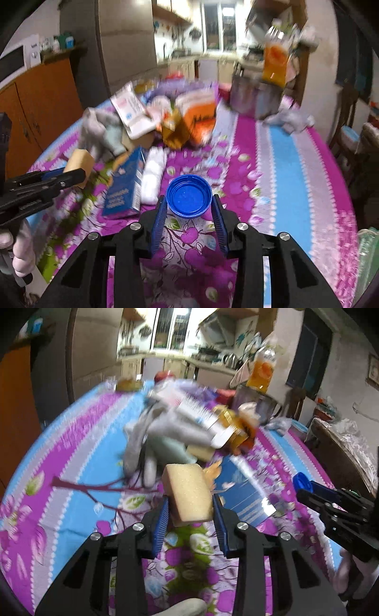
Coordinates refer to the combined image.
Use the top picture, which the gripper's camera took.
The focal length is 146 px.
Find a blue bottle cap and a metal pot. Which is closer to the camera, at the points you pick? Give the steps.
Blue bottle cap: at (189, 195), depth ≈ 12.5 cm
Metal pot: at (249, 99), depth ≈ 27.8 cm
Compare the depths: 12.5 < 27.8
Closer to the camera: blue bottle cap
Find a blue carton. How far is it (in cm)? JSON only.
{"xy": [125, 187], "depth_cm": 14.9}
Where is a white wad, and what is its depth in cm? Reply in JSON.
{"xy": [152, 175], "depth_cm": 16.7}
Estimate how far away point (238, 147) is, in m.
0.228
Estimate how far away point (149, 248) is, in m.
0.063
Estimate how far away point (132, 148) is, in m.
0.206
